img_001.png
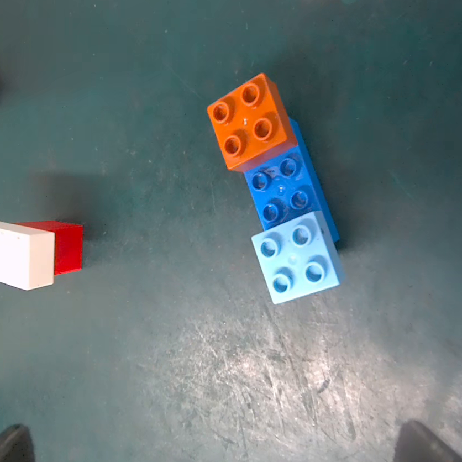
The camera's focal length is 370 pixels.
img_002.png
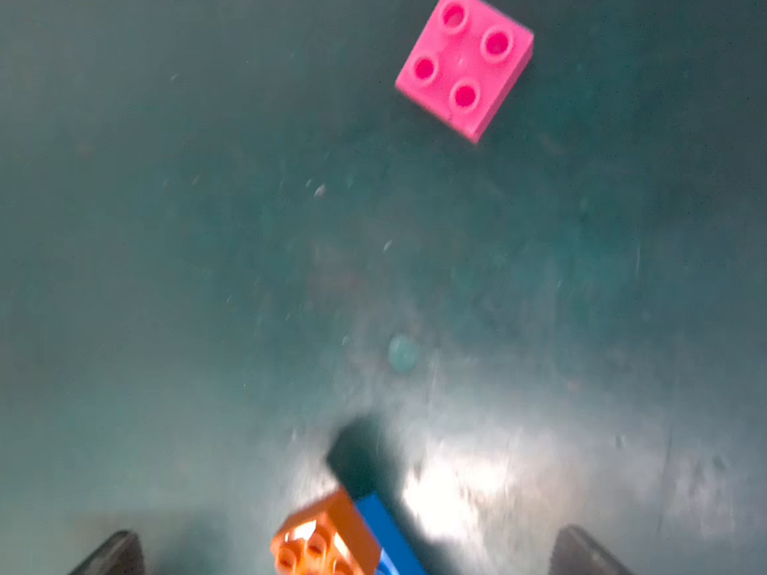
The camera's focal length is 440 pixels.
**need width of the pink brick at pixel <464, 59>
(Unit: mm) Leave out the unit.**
35

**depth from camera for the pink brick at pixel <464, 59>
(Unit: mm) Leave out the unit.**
146

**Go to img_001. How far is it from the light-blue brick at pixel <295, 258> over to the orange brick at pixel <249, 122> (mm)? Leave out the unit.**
63

